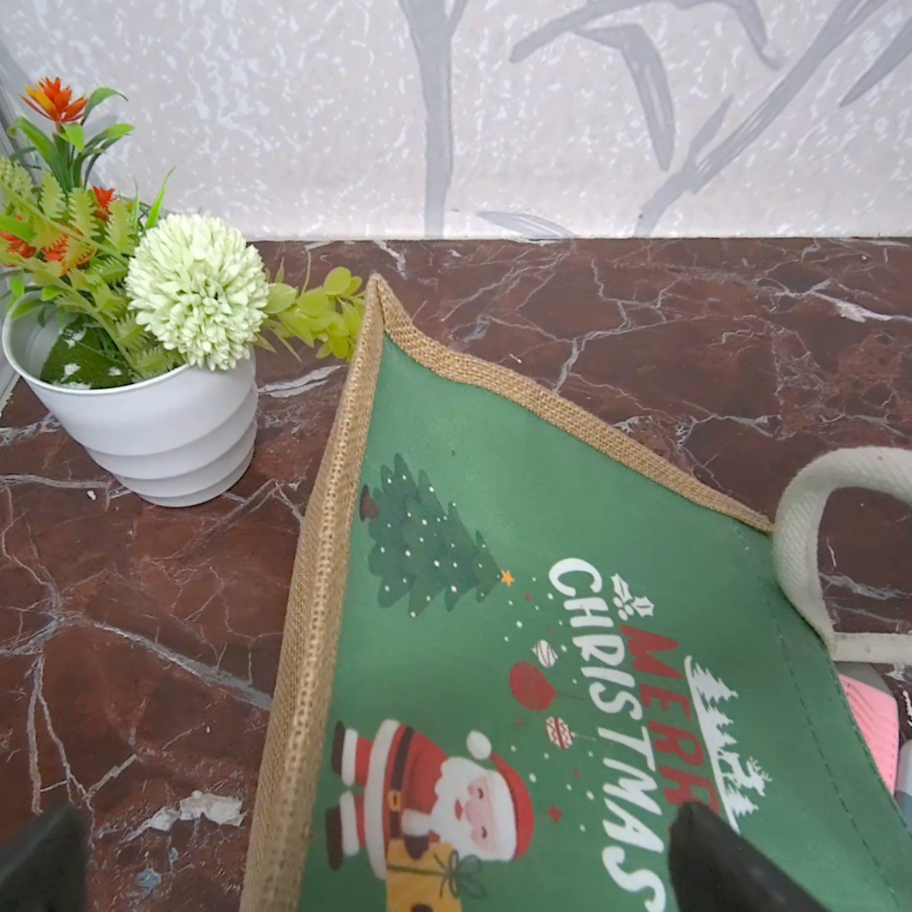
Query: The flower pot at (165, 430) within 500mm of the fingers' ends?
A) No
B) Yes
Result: B)
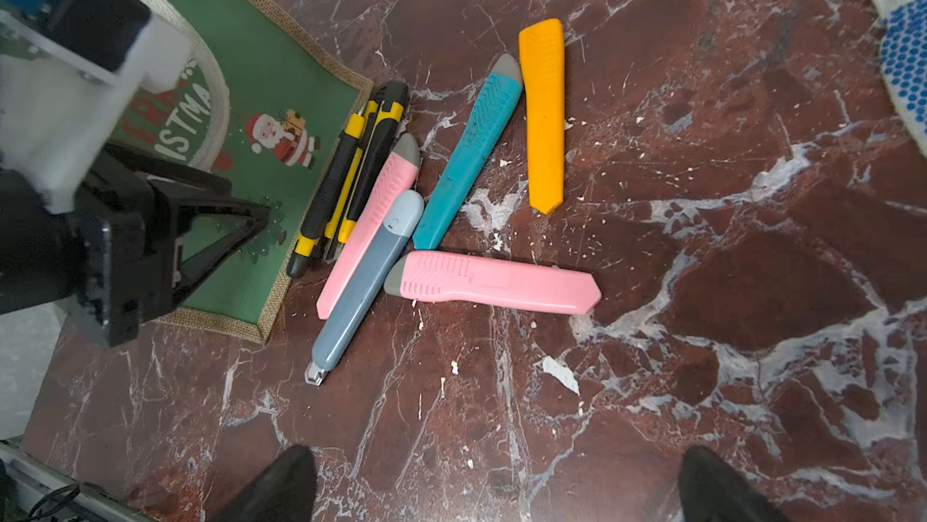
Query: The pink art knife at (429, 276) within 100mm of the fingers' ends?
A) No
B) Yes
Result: A)
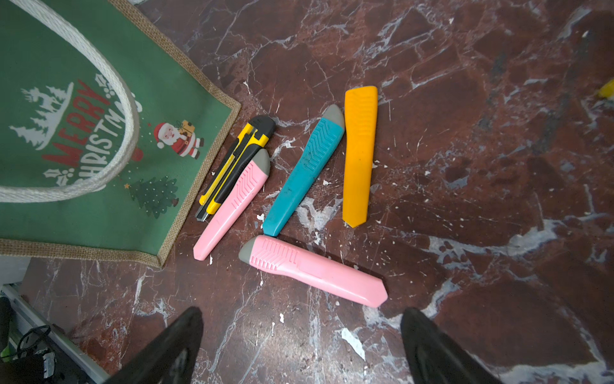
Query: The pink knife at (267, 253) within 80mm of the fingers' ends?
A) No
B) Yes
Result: A)
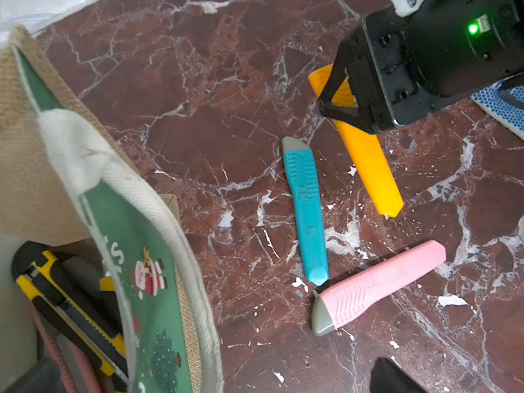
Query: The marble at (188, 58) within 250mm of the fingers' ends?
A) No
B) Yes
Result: A)
